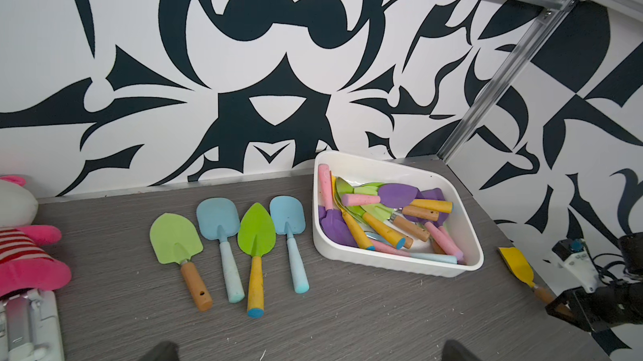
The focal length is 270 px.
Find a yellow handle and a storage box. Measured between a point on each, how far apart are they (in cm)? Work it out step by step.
Yellow handle: pixel (256, 270), depth ≈ 46.3 cm
Storage box: pixel (358, 169), depth ≈ 65.0 cm
Difference in the image plane ≈ 28.1 cm
Depth difference = 65.0 - 46.3 = 18.7 cm
Straight-line distance = sqrt(difference in the image plane^2 + depth difference^2) = sqrt(28.1^2 + 18.7^2) = 33.8 cm
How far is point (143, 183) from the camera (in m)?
0.55
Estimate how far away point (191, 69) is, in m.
0.43
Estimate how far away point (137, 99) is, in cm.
43.3
